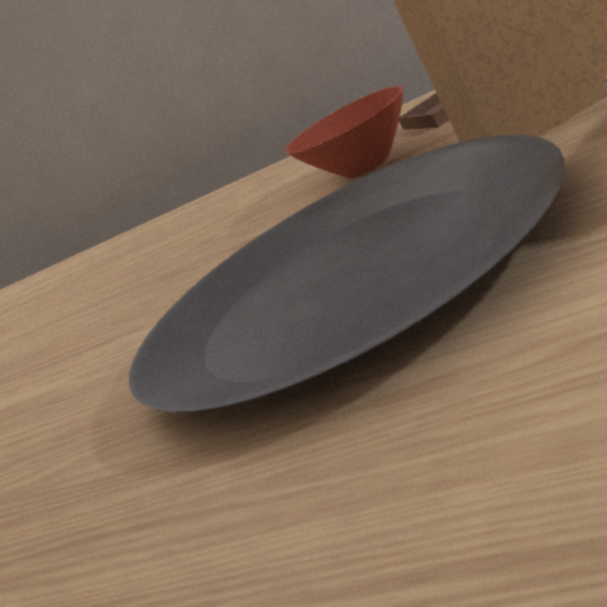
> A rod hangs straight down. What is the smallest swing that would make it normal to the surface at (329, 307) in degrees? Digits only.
0
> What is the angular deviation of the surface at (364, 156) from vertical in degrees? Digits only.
41
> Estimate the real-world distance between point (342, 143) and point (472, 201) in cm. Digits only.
15.3
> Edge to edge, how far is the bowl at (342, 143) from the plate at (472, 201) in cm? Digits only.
4.8
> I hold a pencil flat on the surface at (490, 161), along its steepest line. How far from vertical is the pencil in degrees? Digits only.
68
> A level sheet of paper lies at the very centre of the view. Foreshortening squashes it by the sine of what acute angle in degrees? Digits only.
19
